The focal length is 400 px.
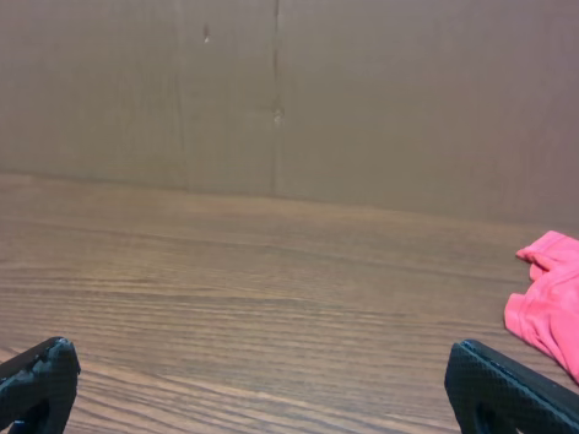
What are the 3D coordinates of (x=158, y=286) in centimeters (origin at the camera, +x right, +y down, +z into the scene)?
(-14.1, 7.5, 41.9)

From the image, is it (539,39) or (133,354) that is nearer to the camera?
(133,354)

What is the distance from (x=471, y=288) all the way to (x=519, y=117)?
0.256 meters

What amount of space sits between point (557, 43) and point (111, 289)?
1.965ft

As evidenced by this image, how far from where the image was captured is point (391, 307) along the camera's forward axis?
41.0 cm

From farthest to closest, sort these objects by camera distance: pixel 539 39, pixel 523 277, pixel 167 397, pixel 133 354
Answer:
pixel 539 39 > pixel 523 277 > pixel 133 354 > pixel 167 397

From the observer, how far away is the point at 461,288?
44.6 centimetres

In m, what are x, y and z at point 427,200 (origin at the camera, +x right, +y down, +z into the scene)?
(0.206, -0.025, 0.612)

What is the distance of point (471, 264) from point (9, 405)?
0.502 meters

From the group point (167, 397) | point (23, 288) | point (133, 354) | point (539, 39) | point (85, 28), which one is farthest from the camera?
point (85, 28)

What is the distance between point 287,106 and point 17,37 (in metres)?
0.437

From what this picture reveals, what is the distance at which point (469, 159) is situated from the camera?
1.897 feet

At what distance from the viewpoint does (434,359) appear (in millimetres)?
350

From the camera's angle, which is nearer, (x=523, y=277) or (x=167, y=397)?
(x=167, y=397)

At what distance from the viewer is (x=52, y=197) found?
60.9 cm

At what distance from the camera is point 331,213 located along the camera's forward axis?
60.3 cm

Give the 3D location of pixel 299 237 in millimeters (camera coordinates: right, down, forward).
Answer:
(13, 27, 531)

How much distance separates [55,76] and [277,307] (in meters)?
0.521

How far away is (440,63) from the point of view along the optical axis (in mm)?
530

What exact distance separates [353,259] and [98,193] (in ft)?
1.395

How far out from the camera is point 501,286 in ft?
1.485

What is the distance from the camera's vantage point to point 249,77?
568 millimetres

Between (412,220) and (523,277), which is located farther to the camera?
(412,220)
